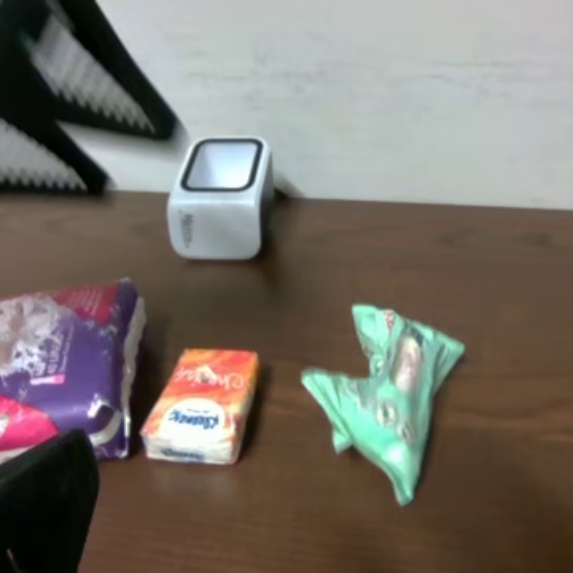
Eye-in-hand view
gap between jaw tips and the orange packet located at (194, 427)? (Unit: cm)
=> 21.0 cm
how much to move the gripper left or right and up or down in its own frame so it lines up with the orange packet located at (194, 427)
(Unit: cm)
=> 8.4 cm left, 11.7 cm down
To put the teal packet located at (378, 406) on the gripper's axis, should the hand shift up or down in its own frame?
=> down
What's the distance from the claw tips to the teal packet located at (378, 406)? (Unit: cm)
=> 18.7 cm
